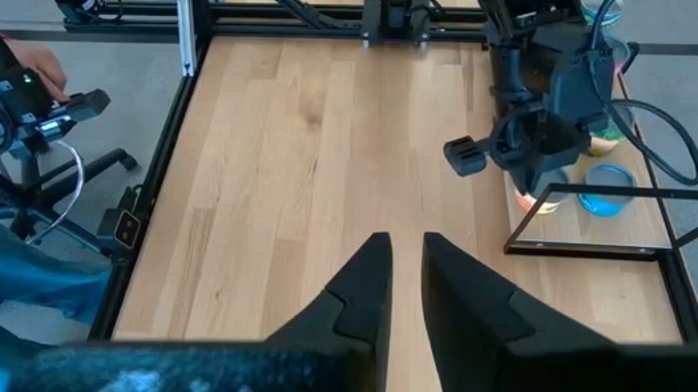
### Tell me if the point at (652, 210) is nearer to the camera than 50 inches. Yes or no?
Yes

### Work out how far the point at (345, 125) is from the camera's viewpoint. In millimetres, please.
710

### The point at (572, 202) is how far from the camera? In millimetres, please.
576

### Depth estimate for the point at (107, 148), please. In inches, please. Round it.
67

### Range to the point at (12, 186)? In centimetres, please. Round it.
136

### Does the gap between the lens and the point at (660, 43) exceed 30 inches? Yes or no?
Yes

